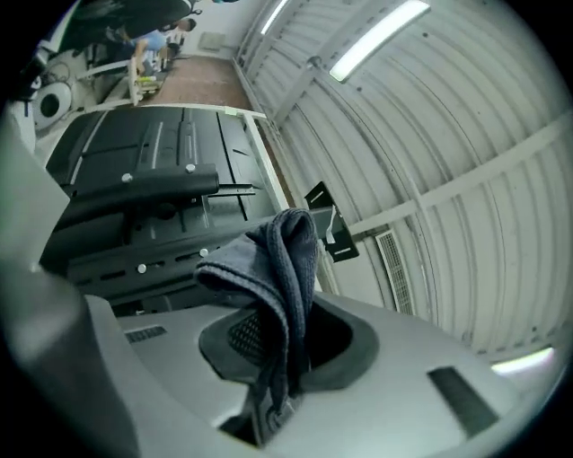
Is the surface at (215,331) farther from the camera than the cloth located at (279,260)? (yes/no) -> no
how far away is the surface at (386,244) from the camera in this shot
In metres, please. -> 0.953
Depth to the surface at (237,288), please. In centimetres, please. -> 7.3
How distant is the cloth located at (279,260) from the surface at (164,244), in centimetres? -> 17.7
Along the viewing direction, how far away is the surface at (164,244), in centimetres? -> 14.9
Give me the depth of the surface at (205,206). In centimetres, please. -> 20.6
